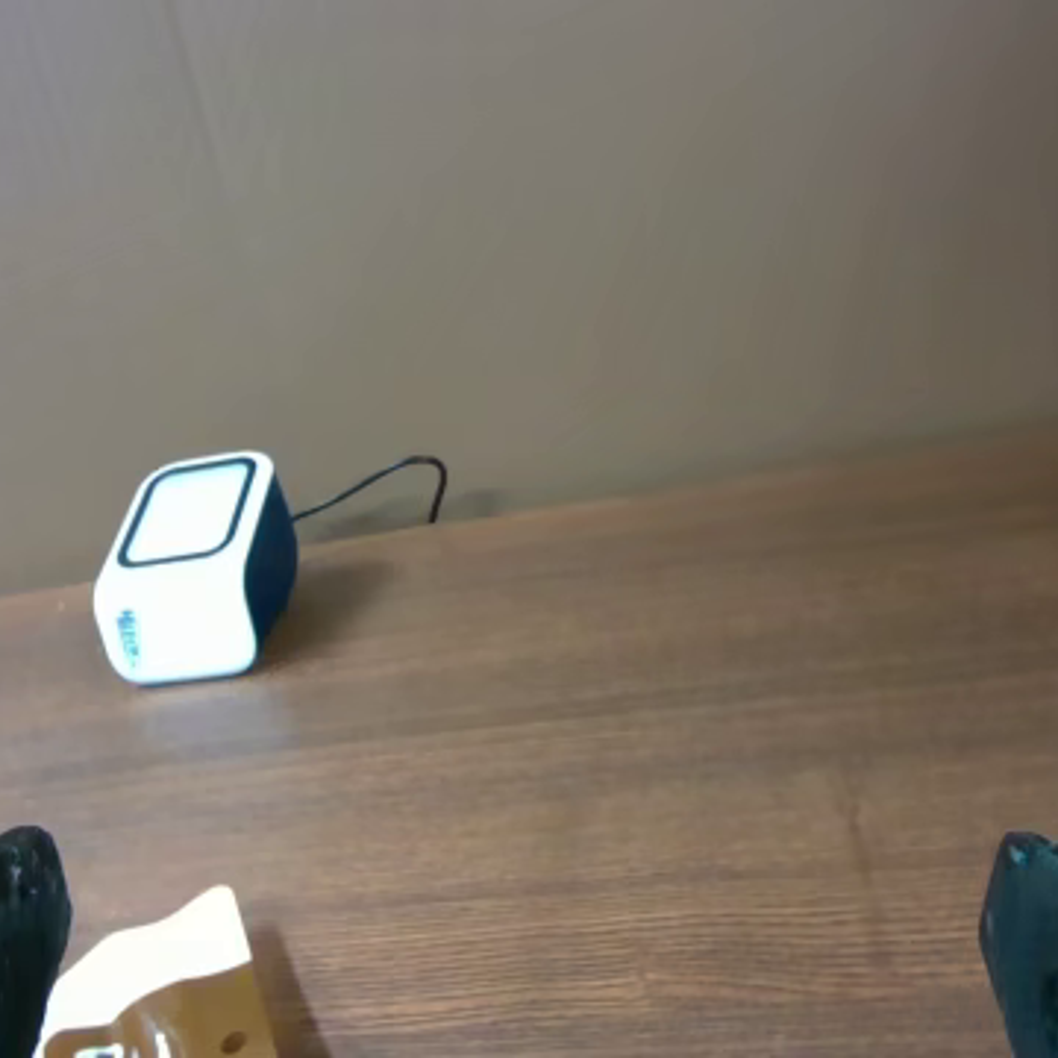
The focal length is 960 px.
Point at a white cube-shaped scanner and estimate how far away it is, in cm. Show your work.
Location: (192, 589)
Opposite edges: (97, 579), (295, 557)
Apparent span = √((295 - 97)² + (579 - 557)²) = 199 px
True span ≈ 10.9 cm
Distance from the camera = focal length × true span / apparent span = 960 × 10.9 / 199 = 52.6 cm
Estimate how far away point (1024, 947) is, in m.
0.087
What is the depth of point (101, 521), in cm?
67.5
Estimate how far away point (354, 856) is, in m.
0.376
